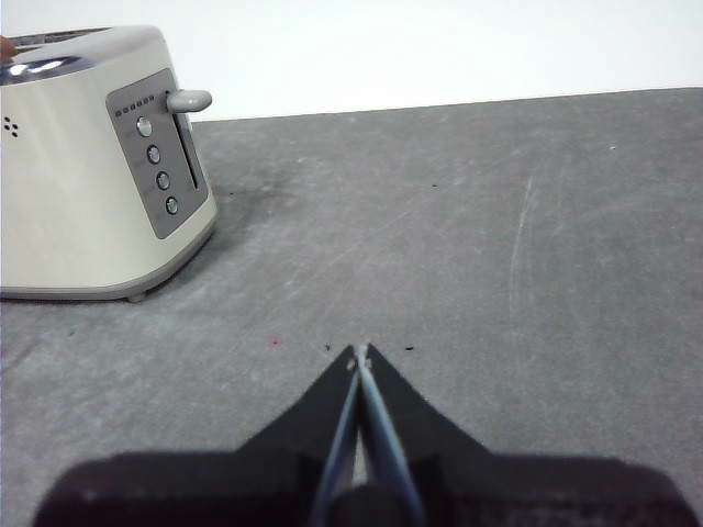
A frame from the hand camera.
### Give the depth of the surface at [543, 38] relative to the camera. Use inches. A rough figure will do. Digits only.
27

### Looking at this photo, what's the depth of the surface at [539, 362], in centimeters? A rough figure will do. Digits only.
29

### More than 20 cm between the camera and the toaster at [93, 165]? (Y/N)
Y

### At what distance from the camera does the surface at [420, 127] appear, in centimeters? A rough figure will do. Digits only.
67

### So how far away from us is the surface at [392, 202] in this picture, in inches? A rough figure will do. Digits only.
19

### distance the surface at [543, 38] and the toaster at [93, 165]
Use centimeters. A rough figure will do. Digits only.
60

